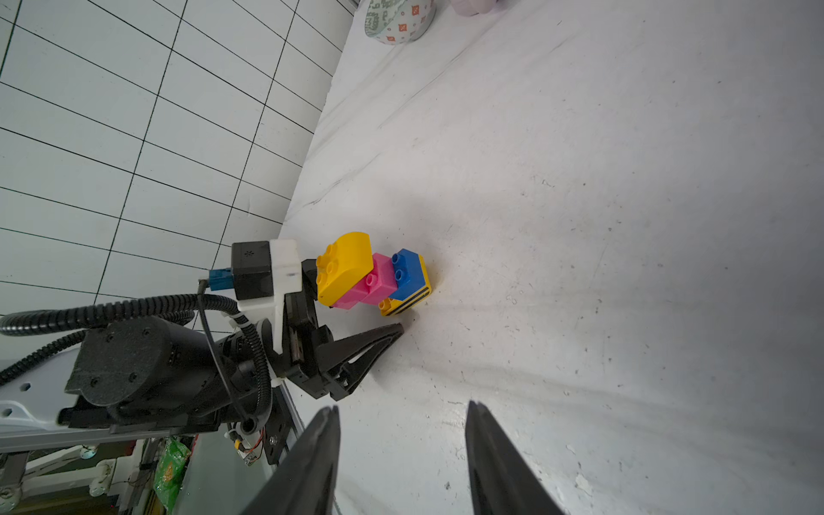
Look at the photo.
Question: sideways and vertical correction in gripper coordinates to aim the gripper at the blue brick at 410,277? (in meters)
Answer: In the gripper's frame, pointing the fingers straight at the blue brick at 410,277 calls for a shift of 0.007 meters right and 0.037 meters down.

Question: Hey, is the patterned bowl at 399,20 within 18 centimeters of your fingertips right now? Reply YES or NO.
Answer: NO.

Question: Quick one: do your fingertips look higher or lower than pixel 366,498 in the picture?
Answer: The fingertips are higher in the picture.

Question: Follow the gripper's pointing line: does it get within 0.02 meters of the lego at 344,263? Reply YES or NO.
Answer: NO.

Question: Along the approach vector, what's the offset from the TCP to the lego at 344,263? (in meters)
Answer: About 0.135 meters along the axis.

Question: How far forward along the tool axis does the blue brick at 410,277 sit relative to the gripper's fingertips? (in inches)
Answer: Around 6.0 inches forward.

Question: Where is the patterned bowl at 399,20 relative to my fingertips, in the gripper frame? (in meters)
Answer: You'd move 0.004 meters left, 0.172 meters up and 0.374 meters forward.

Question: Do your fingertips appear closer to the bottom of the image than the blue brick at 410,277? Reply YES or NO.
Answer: YES.

